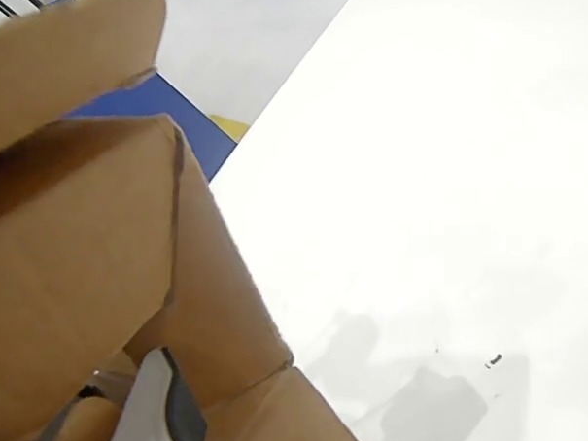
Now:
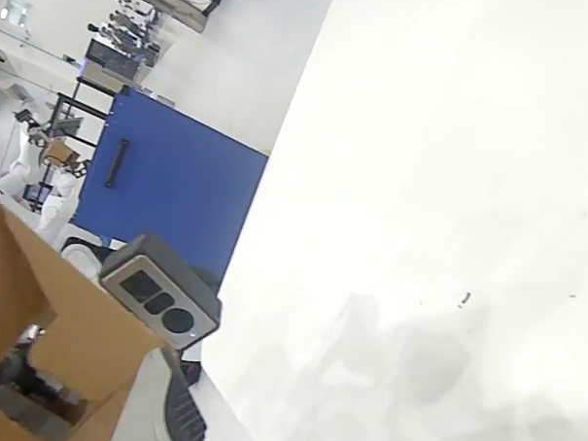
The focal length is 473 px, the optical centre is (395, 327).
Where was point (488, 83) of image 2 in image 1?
[535, 139]
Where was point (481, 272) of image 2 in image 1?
[511, 328]
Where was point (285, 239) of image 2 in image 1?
[259, 228]
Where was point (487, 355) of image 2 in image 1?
[511, 415]
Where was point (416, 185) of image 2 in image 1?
[440, 217]
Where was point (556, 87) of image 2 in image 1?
out of view
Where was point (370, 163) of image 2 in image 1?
[383, 178]
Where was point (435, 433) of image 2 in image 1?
out of view
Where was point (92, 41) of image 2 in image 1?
out of view
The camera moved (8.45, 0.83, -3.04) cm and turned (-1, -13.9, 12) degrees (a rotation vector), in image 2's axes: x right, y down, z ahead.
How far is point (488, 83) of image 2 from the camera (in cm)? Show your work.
Same point in image 1: (535, 139)
Lens distortion: small
Without the rotation = (535, 139) rotated by (1, 13.9, -12) degrees = (623, 70)
Disparity in x = 623 − 488 = 135 px
Pixels from centre = 623 − 395 = 228 px
Depth = (focal length × move right − pixels from centre × move ahead) ÷ disparity = (473 × 8.45 − 228 × (-3.04)) ÷ 135 = (3996.85 − (-693.12)) ÷ 135 = 4689.97 ÷ 135 = 34.7 cm
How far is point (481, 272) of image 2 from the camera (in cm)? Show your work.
Same point in image 1: (511, 328)
Lens distortion: small
Without the rotation = (511, 328) rotated by (1, 13.9, -12) degrees = (639, 280)
Disparity in x = 639 − 481 = 158 px
Pixels from centre = 639 − 395 = 244 px
Depth = (focal length × move right − pixels from centre × move ahead) ÷ disparity = (473 × 8.45 − 244 × (-3.04)) ÷ 158 = (3996.85 − (-741.76)) ÷ 158 = 4738.61 ÷ 158 = 30.0 cm
